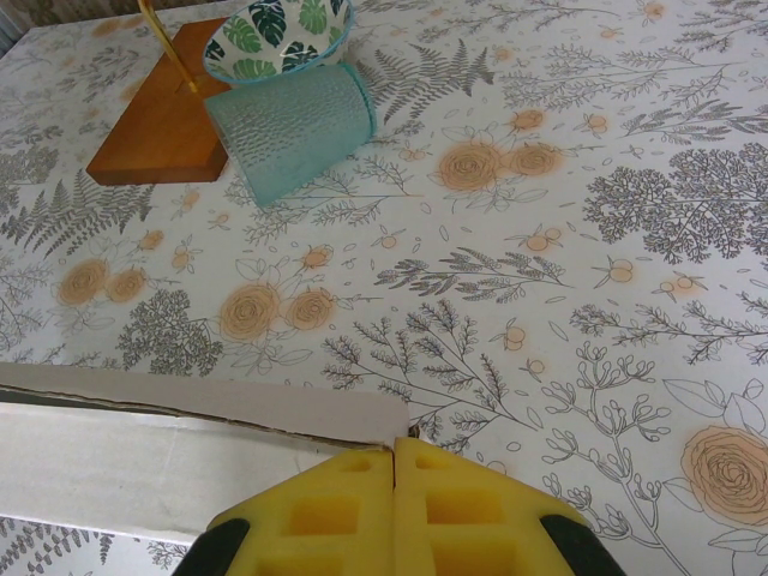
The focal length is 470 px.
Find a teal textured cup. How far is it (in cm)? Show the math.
Location: (286, 126)
Opposite edges: (230, 155), (365, 87)
Apparent size = √((365 - 230)² + (155 - 87)²) = 151 px
Actual size ≈ 10.0 cm
Distance = focal length × actual size / apparent size = 470 × 10.0 / 151 = 31.1 cm
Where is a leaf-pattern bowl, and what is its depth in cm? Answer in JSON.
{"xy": [276, 36], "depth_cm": 40.5}
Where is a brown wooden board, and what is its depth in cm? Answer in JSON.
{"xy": [163, 141], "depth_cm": 38.4}
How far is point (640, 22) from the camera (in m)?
0.35
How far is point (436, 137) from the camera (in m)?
0.34
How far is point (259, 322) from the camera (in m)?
0.29
